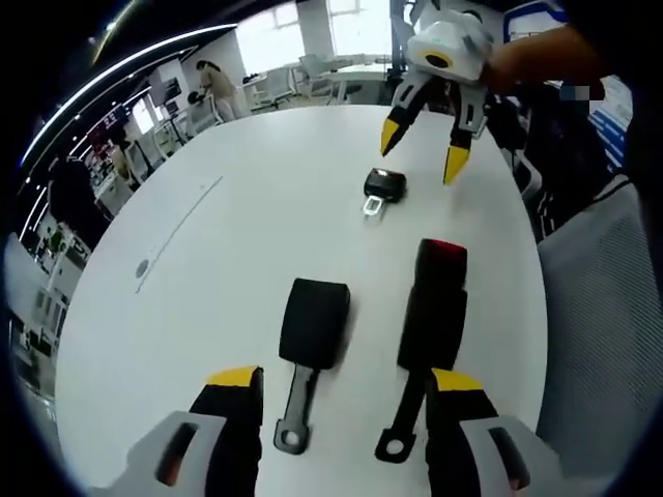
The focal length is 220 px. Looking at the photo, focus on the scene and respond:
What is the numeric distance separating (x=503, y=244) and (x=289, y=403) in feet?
0.955

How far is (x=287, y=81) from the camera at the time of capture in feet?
8.717

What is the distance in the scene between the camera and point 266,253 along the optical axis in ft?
0.818

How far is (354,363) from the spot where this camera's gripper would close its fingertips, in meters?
0.064

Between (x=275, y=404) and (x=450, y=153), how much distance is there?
0.306m

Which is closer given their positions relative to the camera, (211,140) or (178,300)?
(178,300)

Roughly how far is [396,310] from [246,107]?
332.3 centimetres

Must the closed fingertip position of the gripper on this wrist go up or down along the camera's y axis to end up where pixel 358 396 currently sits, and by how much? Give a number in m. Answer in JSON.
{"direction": "down", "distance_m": 0.049}

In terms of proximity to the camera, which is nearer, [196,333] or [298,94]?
[196,333]

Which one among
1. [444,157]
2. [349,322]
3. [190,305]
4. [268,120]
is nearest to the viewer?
[349,322]

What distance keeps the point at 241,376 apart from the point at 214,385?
1.4 centimetres

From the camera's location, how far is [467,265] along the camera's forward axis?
212 millimetres

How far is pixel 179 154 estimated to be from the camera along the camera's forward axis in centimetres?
55.0

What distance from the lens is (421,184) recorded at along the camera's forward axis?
0.290 metres

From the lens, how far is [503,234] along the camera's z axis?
229 mm

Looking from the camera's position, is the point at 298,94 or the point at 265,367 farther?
the point at 298,94

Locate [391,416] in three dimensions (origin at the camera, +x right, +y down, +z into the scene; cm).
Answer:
(4.0, 12.2, 14.6)

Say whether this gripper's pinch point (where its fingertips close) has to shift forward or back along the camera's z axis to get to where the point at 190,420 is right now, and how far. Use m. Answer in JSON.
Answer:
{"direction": "back", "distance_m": 0.069}

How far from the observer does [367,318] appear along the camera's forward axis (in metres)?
0.195

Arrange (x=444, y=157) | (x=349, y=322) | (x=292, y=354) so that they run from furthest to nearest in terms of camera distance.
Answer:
(x=444, y=157) > (x=349, y=322) > (x=292, y=354)

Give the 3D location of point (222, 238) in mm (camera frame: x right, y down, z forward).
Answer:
(-166, -38, 273)

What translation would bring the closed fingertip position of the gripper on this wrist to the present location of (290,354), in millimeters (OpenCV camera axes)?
(-45, 13, 50)

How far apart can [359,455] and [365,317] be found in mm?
126

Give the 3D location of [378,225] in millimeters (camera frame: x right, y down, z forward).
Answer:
(43, -48, 254)

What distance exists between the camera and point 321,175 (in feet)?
1.057

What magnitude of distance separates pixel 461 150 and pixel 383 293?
0.587 ft

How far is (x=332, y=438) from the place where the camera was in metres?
0.140
